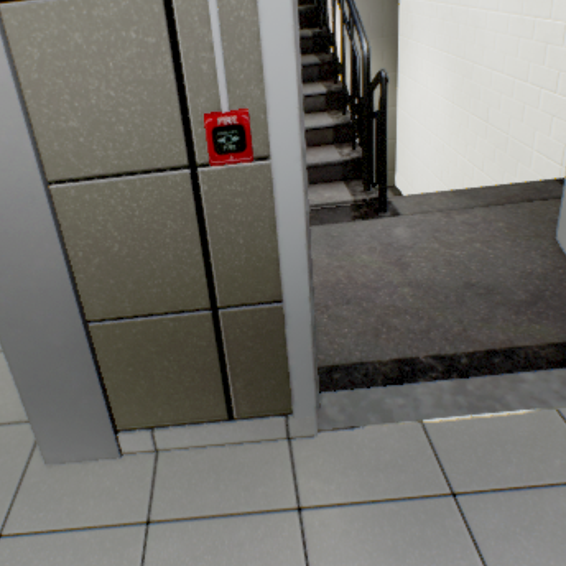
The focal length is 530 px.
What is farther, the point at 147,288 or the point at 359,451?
the point at 359,451

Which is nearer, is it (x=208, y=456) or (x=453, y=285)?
(x=208, y=456)

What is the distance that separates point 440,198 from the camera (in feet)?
12.3

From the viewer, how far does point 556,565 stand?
169 cm

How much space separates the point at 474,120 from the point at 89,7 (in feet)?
15.9

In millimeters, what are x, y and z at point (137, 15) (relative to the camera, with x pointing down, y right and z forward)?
(-689, -375, 1247)

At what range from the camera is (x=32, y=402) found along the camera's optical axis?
6.09ft

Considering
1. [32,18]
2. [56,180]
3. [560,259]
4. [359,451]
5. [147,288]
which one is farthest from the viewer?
[560,259]

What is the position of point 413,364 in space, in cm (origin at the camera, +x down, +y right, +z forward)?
(33, 54, 239)

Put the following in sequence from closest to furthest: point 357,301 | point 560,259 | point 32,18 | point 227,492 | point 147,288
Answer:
point 32,18
point 147,288
point 227,492
point 357,301
point 560,259

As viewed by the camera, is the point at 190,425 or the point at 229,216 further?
the point at 190,425

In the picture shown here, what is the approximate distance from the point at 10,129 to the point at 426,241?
252cm

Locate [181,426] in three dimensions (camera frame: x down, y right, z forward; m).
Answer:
(0.52, -0.39, 2.02)

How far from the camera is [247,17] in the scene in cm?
128

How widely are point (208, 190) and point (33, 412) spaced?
106cm

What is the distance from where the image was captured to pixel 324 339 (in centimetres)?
255

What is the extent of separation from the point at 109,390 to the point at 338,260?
1641 mm

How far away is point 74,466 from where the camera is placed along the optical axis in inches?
79.3

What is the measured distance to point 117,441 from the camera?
200 cm

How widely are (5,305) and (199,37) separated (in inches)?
40.9

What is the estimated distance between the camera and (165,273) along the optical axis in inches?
65.7

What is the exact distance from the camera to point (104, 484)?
1947 millimetres

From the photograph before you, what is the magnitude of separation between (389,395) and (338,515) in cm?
57
